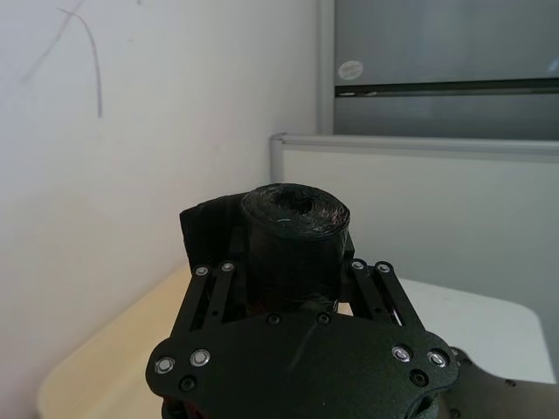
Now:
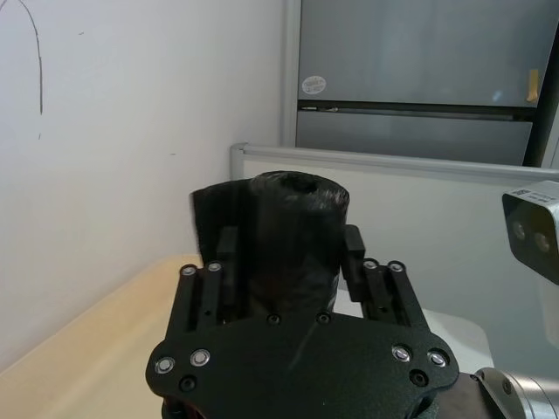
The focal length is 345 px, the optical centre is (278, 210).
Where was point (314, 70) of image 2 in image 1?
[350, 55]
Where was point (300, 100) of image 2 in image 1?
[337, 87]
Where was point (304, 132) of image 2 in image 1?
[342, 117]
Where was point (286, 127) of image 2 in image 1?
[323, 115]
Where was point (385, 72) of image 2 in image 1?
[425, 50]
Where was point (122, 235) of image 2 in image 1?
[173, 225]
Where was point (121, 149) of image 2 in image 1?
[169, 145]
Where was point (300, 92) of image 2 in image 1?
[337, 79]
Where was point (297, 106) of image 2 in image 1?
[334, 92]
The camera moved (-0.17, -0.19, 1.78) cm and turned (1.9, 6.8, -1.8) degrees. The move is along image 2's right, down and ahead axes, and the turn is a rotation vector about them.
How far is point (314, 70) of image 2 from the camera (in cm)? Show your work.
Match in image 1: (350, 55)
Lens distortion: small
With the camera's turn undone = (350, 55) rotated by (-1.9, -6.8, 1.8) degrees = (312, 73)
Parallax in y = 73 - 70 = 3 px, too small to triangulate
Depth ≈ 106.3 cm
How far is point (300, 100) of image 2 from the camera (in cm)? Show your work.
Match in image 1: (337, 87)
Lens distortion: small
With the camera's turn undone = (337, 87) rotated by (-1.9, -6.8, 1.8) degrees = (299, 103)
Parallax in y = 103 - 100 = 3 px, too small to triangulate
Depth ≈ 109.9 cm
